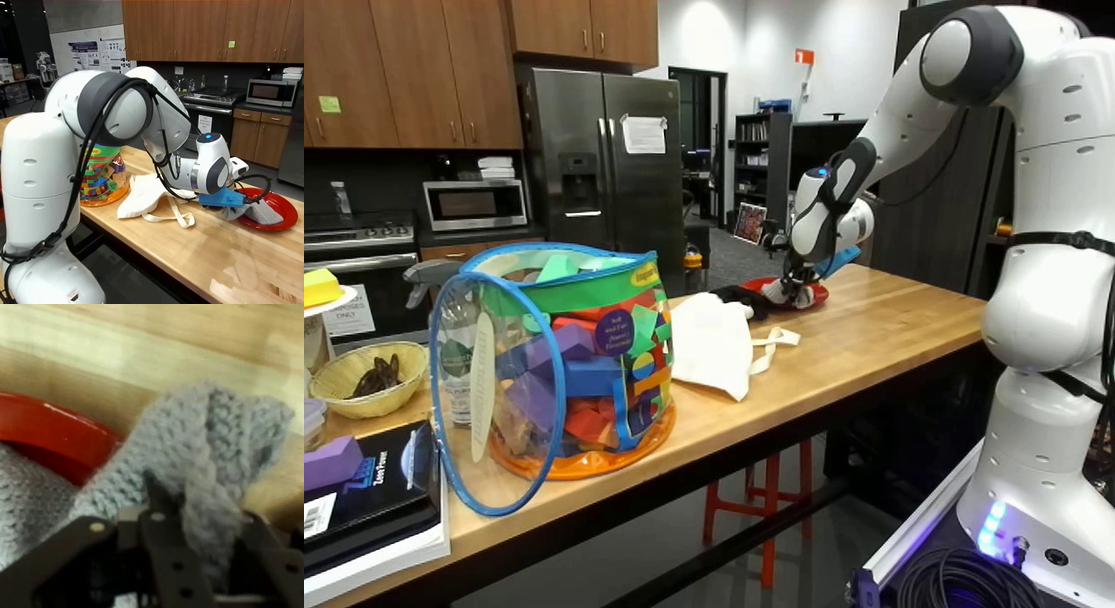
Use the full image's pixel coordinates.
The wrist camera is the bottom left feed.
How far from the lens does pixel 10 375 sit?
0.21 meters

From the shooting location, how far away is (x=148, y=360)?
19.1 cm

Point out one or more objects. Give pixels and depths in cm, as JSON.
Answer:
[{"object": "grey knitted cloth", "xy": [161, 442], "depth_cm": 14.5}]

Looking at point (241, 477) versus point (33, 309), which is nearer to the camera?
point (241, 477)

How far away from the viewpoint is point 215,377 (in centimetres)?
19.2

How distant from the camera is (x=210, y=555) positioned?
0.401 feet

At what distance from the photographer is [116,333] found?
0.19m

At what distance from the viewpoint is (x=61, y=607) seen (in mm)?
100

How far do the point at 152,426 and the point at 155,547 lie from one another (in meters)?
0.05

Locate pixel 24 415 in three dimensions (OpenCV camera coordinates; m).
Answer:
(-0.061, -0.020, 0.193)

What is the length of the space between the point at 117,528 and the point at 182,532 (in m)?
0.02

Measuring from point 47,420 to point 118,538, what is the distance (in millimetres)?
93

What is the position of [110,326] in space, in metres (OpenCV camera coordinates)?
(-0.019, -0.058, 0.184)

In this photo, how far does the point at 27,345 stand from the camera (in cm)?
19.5

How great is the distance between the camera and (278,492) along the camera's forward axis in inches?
8.91

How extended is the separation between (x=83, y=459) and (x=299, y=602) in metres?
0.14

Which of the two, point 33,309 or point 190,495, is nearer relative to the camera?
point 190,495

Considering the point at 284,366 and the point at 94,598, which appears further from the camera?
the point at 284,366
